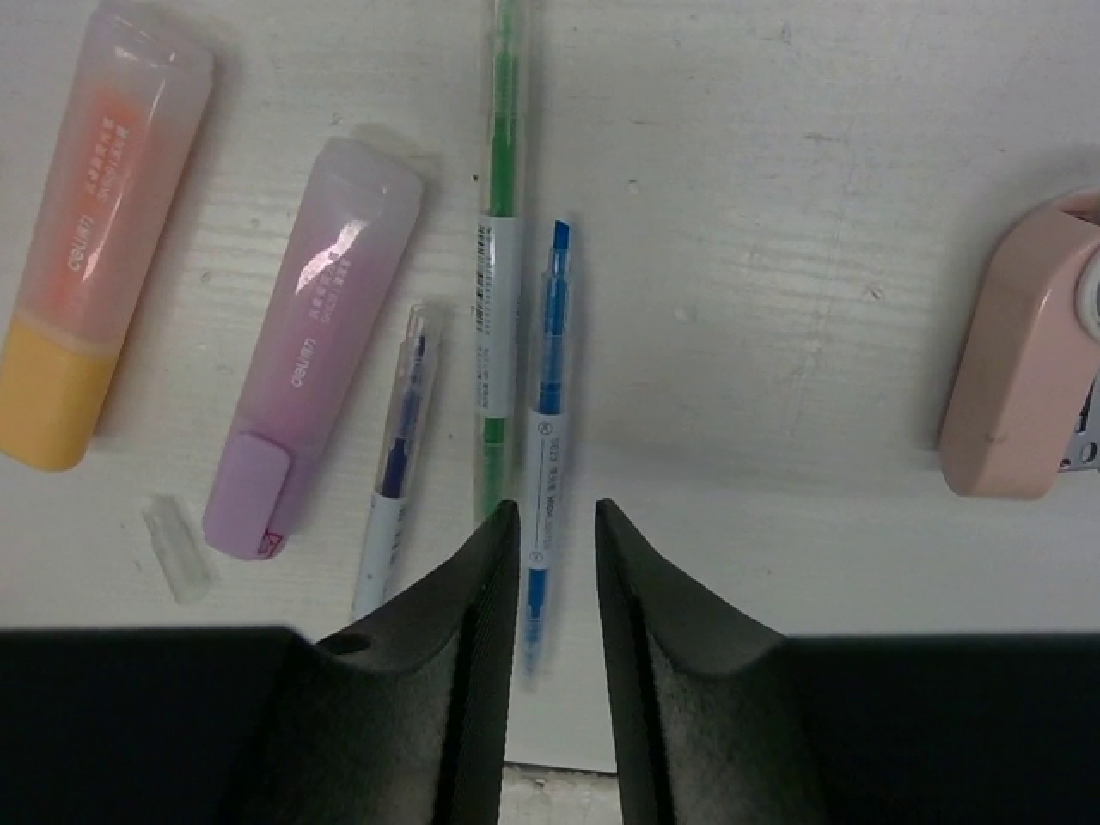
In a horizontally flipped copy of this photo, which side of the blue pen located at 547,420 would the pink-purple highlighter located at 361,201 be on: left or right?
right
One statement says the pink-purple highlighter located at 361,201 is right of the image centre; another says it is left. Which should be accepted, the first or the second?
the second
